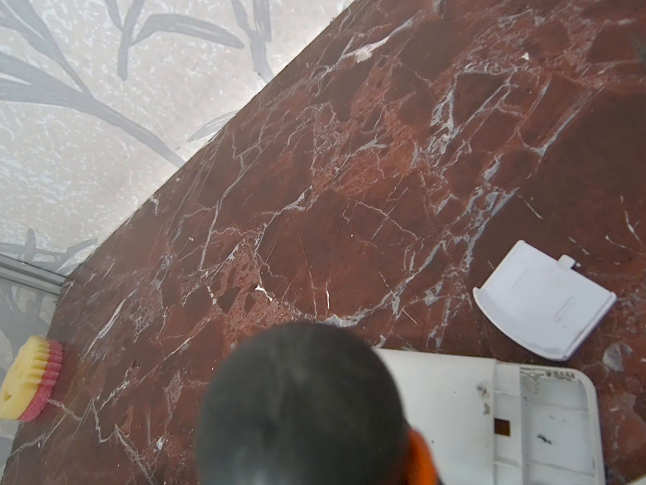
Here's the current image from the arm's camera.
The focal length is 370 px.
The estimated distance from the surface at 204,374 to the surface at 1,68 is 46 centimeters.
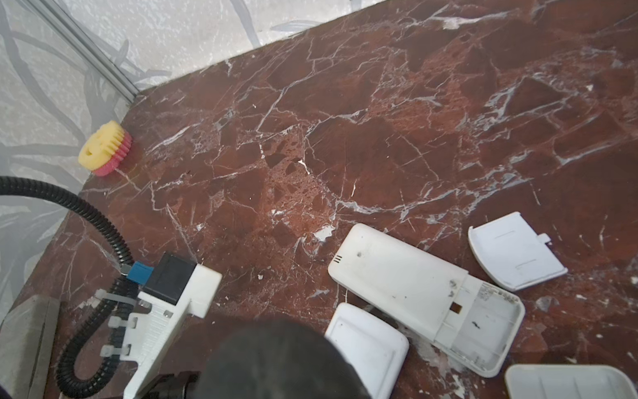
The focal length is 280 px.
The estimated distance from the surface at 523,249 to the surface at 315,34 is 42 centimeters.
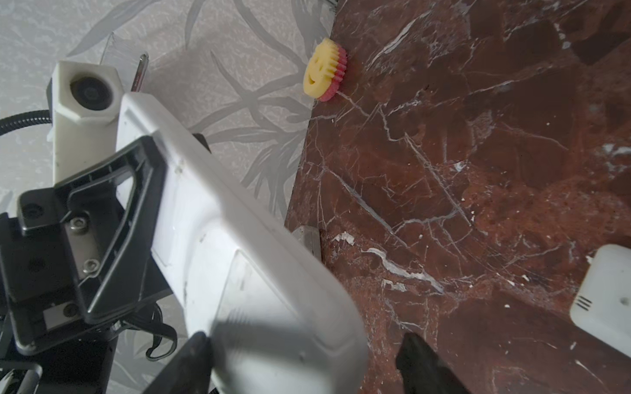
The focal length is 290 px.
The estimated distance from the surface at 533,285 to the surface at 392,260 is 14 centimeters.
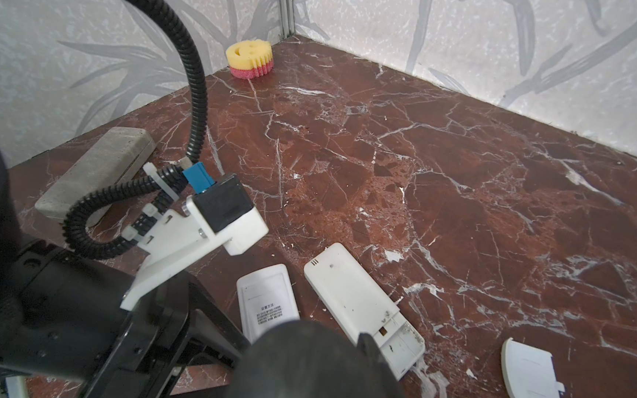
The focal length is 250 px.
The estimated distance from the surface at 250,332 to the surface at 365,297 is 11 centimeters.
